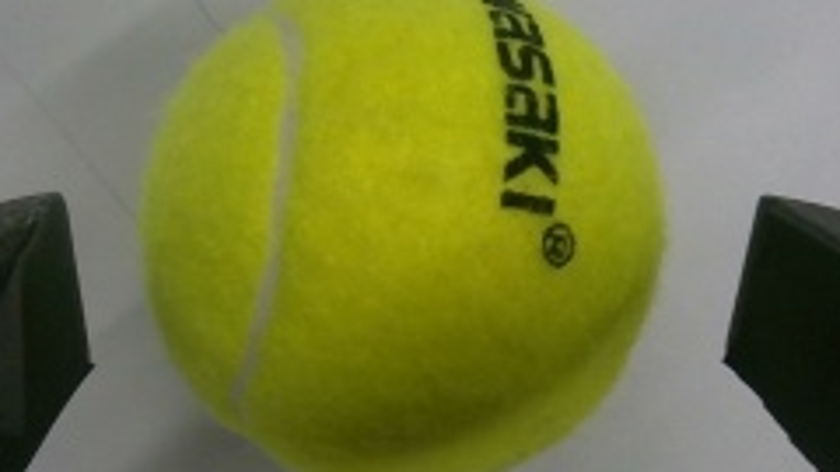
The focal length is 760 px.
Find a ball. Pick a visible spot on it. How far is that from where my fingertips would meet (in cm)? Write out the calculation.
Where the fingertips would meet: at (408, 247), depth ≈ 10.8 cm
Ball: at (404, 218), depth ≈ 7.2 cm
Forward = object depth - fingertip depth = 7.2 - 10.8 = -3.6 cm
Right of the fingertips ≈ -0.2 cm
Down from the fingertips ≈ -0.1 cm
Straight-line distance = √(forward² + right² + down²) = √((-3.6)² + (-0.2)² + (-0.1)²) = 3.6 cm
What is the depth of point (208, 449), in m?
0.134
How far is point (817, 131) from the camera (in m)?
0.145
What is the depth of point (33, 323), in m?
0.081
